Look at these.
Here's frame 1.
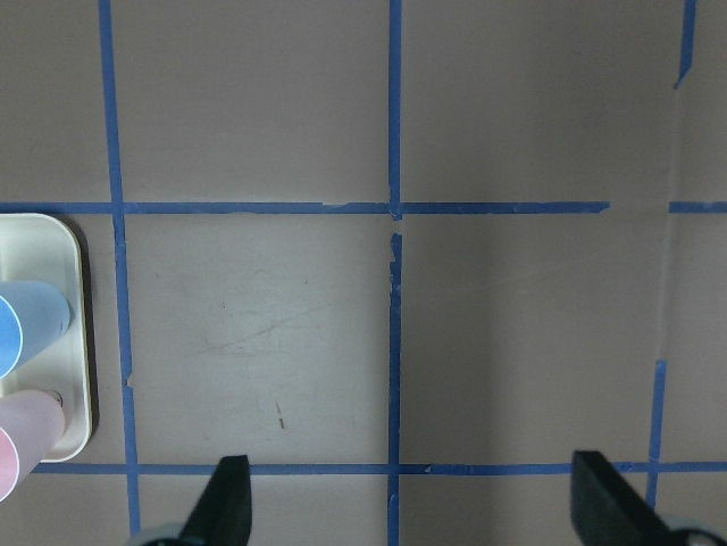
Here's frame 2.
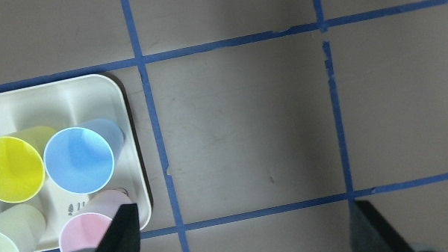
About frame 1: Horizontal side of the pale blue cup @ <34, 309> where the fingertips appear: right
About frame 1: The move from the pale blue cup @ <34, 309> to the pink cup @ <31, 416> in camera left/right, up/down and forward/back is 1.8 cm to the left, 8.9 cm down and 2.3 cm forward.
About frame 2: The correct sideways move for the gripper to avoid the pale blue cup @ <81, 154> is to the right.
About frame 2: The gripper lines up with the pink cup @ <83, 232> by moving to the left.
